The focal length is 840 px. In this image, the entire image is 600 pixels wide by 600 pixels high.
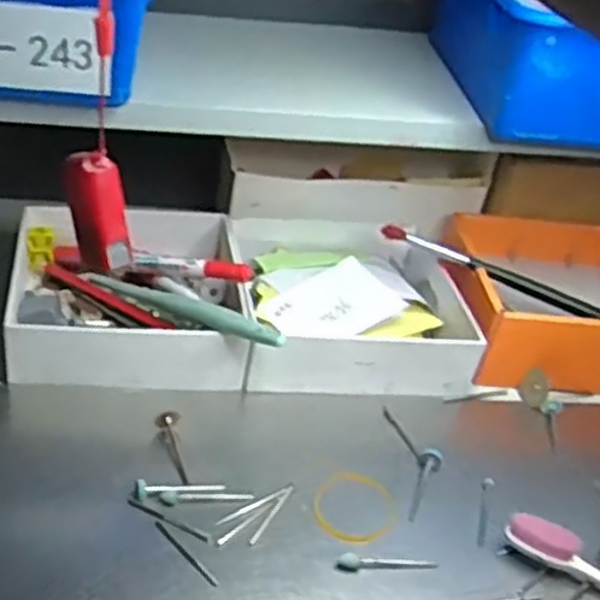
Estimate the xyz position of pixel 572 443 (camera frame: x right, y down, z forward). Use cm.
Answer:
(14.7, 8.0, 47.9)

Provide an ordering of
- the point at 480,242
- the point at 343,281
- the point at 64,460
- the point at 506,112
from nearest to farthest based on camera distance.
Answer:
the point at 64,460 → the point at 506,112 → the point at 343,281 → the point at 480,242

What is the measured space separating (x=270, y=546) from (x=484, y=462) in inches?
5.29

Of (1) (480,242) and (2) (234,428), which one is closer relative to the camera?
(2) (234,428)

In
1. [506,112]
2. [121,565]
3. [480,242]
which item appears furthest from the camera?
[480,242]

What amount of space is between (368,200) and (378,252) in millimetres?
37

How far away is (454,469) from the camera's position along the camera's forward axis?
44.3 centimetres

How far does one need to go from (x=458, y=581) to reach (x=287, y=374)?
0.471ft

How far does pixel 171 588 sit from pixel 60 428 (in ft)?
0.407

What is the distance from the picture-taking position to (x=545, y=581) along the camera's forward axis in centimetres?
39.0

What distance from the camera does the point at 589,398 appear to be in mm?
521

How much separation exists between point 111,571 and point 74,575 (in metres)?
0.016

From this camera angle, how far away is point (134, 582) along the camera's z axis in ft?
1.141

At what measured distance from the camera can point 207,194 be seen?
65.2 cm

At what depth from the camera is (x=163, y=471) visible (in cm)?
40.8

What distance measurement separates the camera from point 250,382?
47.3cm

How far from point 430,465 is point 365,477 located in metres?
0.034

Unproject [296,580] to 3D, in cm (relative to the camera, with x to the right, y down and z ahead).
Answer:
(-0.1, 12.4, 36.6)

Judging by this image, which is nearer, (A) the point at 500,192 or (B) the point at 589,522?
(B) the point at 589,522

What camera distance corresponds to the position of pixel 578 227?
59.1 centimetres

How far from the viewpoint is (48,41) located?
394 millimetres

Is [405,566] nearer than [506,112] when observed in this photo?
Yes

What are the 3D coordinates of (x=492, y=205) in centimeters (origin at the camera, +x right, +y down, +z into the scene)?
(12.6, -6.1, 60.0)
